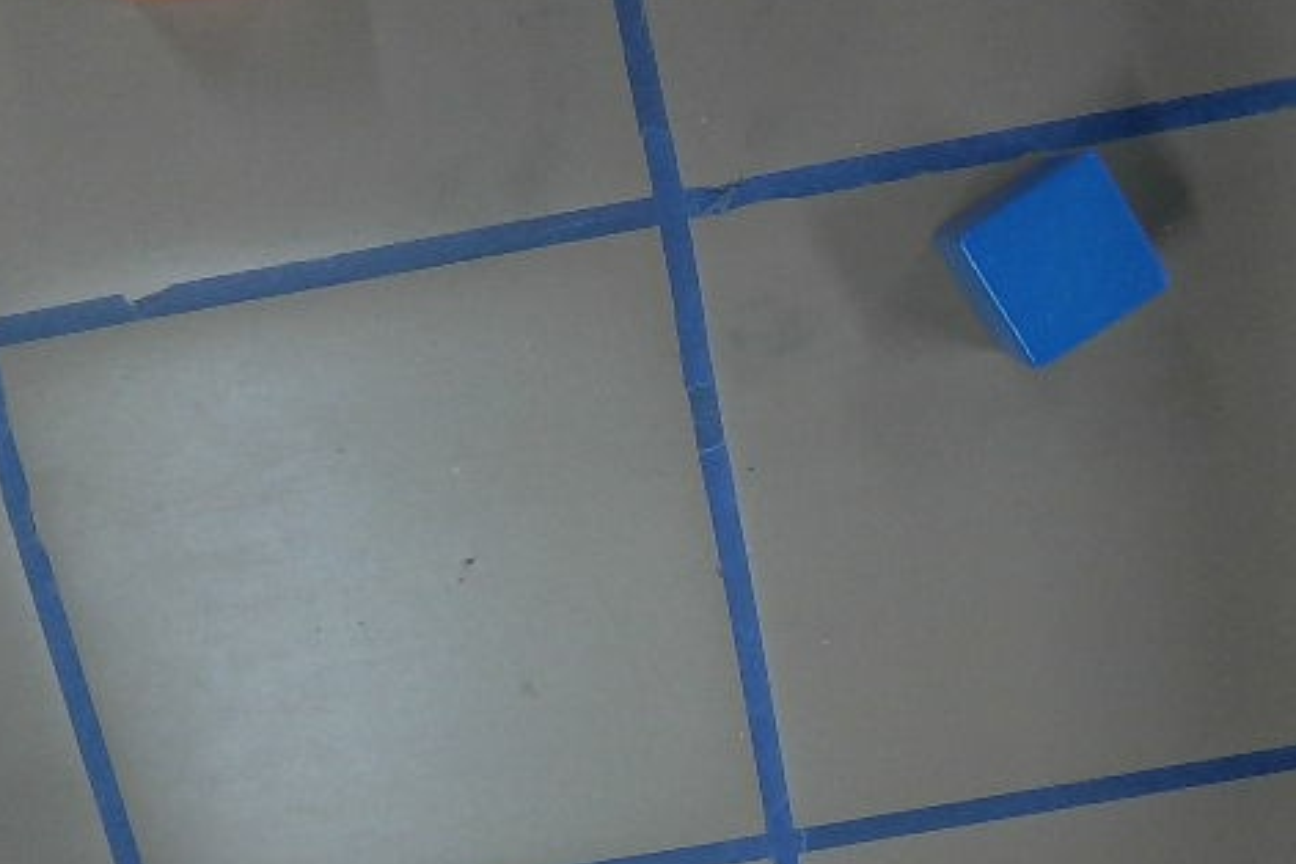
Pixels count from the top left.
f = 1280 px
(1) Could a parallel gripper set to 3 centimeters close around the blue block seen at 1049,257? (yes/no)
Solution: no
